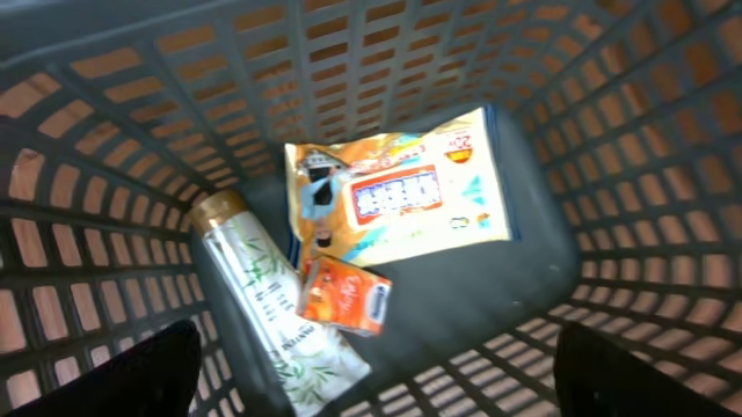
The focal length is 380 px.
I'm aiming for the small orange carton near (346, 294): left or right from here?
For the small orange carton near (346, 294), it's left.
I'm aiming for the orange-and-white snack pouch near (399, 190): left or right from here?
For the orange-and-white snack pouch near (399, 190), it's right.
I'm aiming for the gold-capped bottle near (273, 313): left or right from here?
For the gold-capped bottle near (273, 313), it's left.
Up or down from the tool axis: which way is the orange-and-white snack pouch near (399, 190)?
Shift down.
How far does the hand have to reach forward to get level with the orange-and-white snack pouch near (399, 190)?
25.4cm more.
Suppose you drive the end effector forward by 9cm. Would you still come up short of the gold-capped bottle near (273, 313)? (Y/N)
Y
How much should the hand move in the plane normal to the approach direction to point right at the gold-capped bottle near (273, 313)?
You'd move 8.5cm to the left and 15.0cm down.
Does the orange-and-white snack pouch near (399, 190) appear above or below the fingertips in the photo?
The orange-and-white snack pouch near (399, 190) appears above the fingertips in the photo.
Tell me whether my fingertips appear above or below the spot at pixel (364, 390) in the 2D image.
In the 2D image, the fingertips are above the spot at pixel (364, 390).
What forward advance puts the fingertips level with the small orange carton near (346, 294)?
19.0cm more.
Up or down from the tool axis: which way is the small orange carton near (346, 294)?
The gripper should go down.
